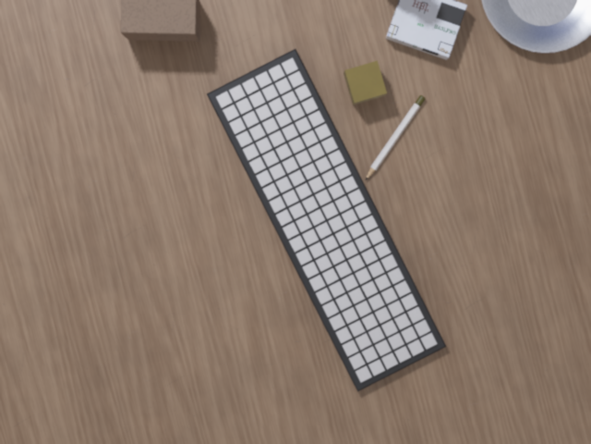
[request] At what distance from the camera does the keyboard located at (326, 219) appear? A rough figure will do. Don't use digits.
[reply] Six feet.
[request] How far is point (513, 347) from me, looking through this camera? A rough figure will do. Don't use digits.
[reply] Six feet.
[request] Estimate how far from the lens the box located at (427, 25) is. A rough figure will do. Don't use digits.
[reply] Five feet.
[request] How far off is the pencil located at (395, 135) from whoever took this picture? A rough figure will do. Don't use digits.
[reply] Six feet.
